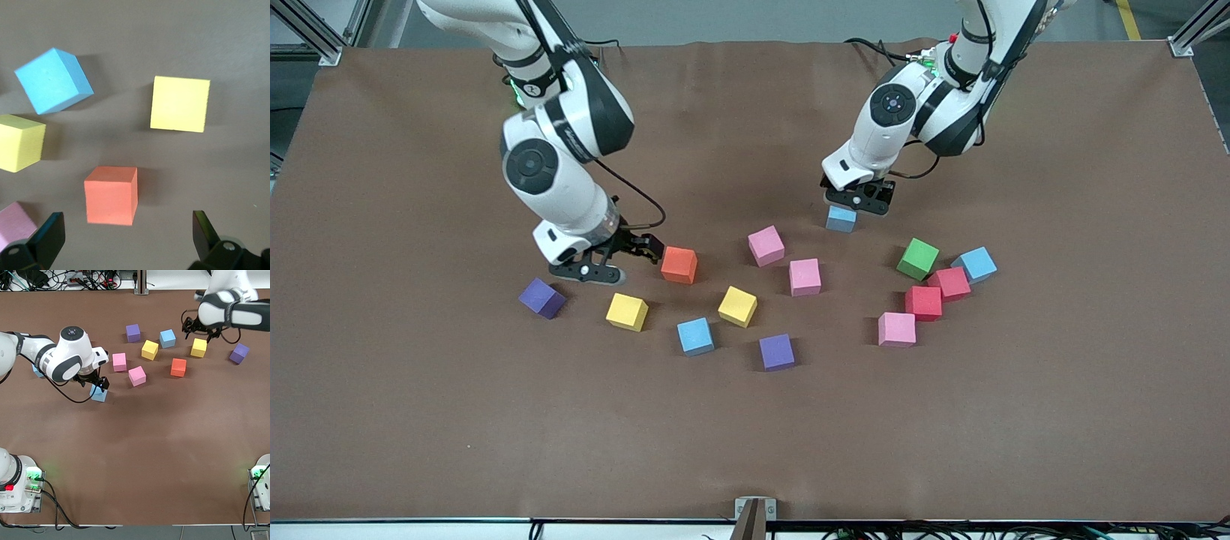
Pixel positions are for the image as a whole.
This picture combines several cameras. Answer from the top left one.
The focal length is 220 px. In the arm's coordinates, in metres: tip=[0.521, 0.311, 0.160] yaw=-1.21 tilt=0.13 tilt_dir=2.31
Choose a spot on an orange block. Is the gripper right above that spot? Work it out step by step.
Orange block: at (111, 195)
Going straight down, the gripper lands at: (148, 157)
Offset right in the picture ~ -0.043 m
Offset up in the picture ~ -0.034 m
Picture right, in the arm's axes = (cos(yaw), sin(yaw)) = (cos(-1.21), sin(-1.21)) = (0.353, -0.936)
Picture up, in the arm's axes = (-sin(yaw), cos(yaw)) = (0.936, 0.353)
Move = offset right * picture right + offset up * picture up = -0.043 * (0.353, -0.936) + (-0.034) * (0.936, 0.353) = (-0.047, 0.028) m
New position = tip + move = (0.521, 0.311) + (-0.047, 0.028) = (0.474, 0.339) m
Distance to move = sqrt((-0.047)**2 + 0.028**2) = 0.055 m
Lined up (within 0.02 m)? 0.055 >= 0.02, so no
